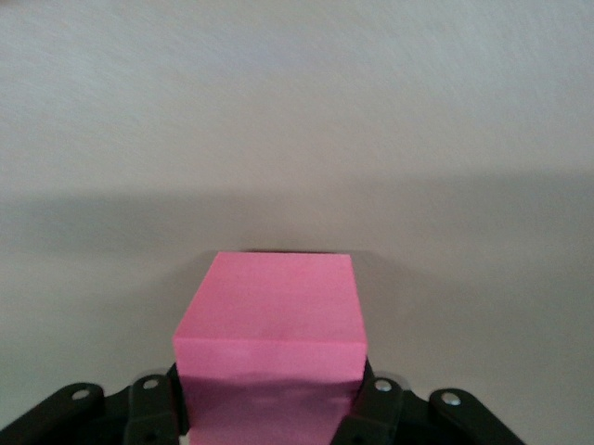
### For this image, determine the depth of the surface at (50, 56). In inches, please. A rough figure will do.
Close to 6 in.

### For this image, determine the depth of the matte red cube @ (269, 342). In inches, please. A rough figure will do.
Close to 4 in.

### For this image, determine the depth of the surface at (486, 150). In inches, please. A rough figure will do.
Close to 6 in.

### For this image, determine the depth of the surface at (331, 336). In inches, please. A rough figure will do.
Close to 4 in.

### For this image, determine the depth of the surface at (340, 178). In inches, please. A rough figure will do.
Close to 6 in.

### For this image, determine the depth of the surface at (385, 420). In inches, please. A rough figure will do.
Close to 4 in.

